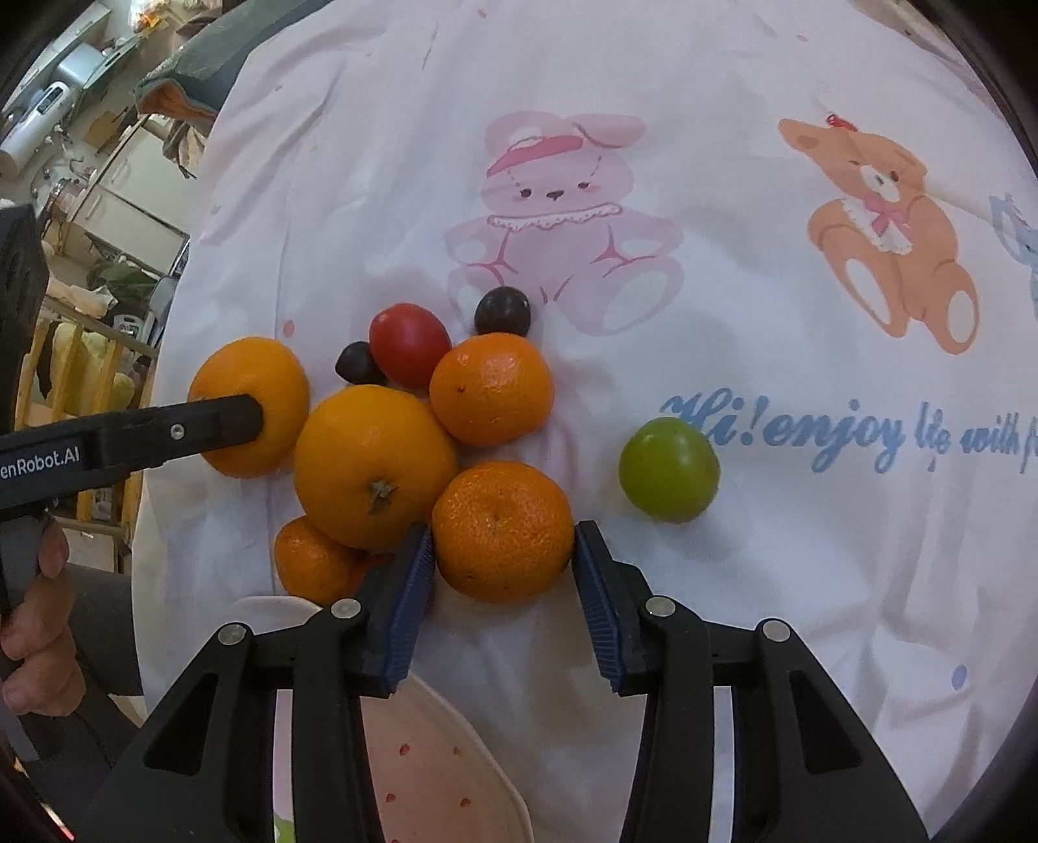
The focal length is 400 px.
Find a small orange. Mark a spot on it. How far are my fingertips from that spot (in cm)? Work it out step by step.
Where the fingertips would meet: at (507, 542), depth ~ 12.9 cm
Small orange: at (503, 519), depth ~ 10.6 cm
Forward = object depth - fingertip depth = 10.6 - 12.9 = -2.3 cm
Right of the fingertips ~ -0.1 cm
Down from the fingertips ~ -1.3 cm
Distance = sqrt(forward**2 + right**2 + down**2) = sqrt((-2.3)**2 + (-0.1)**2 + (-1.3)**2) = 2.6 cm
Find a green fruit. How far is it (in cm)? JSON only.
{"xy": [668, 463], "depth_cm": 10.7}
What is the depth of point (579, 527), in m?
0.111
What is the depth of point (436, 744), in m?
0.126
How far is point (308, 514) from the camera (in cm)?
13.5
